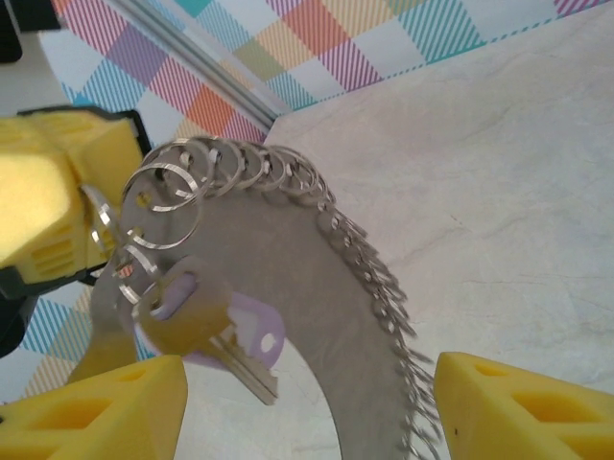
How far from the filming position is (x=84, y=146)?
9.6 cm

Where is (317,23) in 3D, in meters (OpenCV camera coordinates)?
(0.023, -0.329, 0.591)

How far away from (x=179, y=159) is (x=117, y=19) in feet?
2.575

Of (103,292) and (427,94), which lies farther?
(427,94)

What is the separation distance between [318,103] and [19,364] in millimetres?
706

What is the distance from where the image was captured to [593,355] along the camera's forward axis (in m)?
0.254

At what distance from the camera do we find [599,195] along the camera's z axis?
11.79 inches

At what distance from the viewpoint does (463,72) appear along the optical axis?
1.595 ft

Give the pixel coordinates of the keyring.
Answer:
(317, 287)

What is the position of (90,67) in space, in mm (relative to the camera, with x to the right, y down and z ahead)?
(-387, -300, 682)

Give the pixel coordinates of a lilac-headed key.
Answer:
(251, 331)

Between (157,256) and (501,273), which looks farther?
(501,273)

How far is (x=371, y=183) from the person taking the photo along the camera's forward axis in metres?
0.509

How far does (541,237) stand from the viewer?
0.316 m

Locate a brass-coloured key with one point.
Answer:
(187, 311)

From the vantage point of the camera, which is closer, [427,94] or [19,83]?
[19,83]

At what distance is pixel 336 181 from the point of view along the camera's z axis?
0.569 m

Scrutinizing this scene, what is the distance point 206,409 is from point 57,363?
0.335 metres

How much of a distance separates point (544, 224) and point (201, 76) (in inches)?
28.65

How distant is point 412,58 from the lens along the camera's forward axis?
57.3cm
